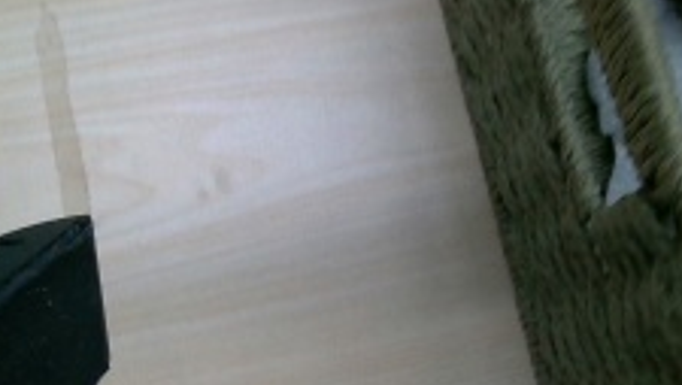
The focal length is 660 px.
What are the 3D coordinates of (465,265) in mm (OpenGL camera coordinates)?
(44, -26, -231)

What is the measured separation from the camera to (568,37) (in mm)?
249

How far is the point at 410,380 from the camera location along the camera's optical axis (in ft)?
0.722

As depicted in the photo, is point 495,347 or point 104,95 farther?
point 104,95

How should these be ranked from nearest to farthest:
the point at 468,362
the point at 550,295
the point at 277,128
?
1. the point at 550,295
2. the point at 468,362
3. the point at 277,128

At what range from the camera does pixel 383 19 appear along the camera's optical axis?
0.258m

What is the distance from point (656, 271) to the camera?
0.134m

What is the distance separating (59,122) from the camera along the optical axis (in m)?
0.247

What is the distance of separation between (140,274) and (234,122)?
64mm

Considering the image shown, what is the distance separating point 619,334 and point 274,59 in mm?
159

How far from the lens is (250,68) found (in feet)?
0.826

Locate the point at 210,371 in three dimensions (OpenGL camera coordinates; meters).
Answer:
(-0.044, -0.061, -0.221)

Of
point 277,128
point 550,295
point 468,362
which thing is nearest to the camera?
point 550,295

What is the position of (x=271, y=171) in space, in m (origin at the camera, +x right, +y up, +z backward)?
(-0.025, 0.007, -0.241)

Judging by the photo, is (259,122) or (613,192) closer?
(613,192)

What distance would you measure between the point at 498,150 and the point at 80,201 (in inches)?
5.78

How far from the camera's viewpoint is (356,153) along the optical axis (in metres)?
0.243

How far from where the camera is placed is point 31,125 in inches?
9.70

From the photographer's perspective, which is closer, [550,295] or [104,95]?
[550,295]

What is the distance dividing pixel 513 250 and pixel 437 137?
0.168 ft

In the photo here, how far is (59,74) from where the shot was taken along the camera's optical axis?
0.252 m

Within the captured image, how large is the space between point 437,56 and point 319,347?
0.118 m

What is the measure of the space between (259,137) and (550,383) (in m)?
0.133
